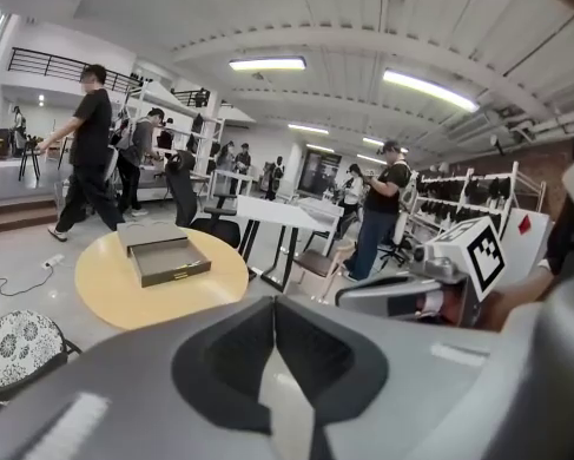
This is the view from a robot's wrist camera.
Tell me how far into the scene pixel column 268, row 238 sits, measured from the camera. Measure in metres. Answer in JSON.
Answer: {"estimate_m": 2.902}
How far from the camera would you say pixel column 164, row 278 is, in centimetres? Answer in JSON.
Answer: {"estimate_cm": 45.0}
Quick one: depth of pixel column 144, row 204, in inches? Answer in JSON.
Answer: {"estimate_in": 101.3}
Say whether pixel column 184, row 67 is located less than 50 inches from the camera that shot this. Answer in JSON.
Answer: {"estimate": false}
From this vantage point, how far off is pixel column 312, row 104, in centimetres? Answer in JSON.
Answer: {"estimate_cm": 353.9}
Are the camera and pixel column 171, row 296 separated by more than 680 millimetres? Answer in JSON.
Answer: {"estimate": false}
